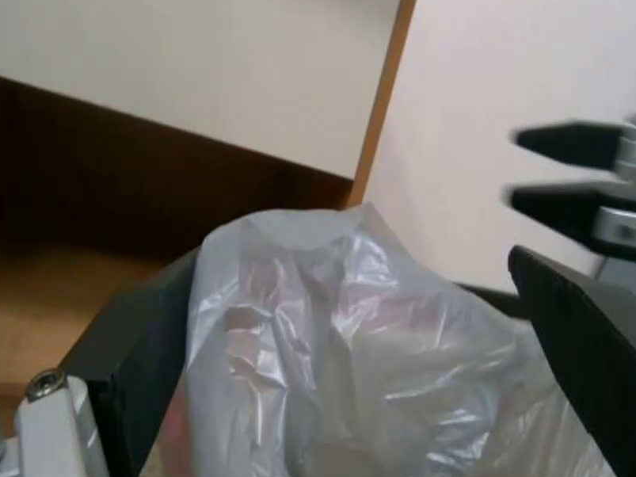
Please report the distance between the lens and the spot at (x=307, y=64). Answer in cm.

31 centimetres

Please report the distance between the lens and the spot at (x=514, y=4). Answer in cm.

68 centimetres

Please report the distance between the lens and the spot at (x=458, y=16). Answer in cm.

66 centimetres

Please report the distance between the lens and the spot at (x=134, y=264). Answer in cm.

52 centimetres

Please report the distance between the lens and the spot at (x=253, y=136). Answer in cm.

32 centimetres

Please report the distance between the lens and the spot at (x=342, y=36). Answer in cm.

30 centimetres

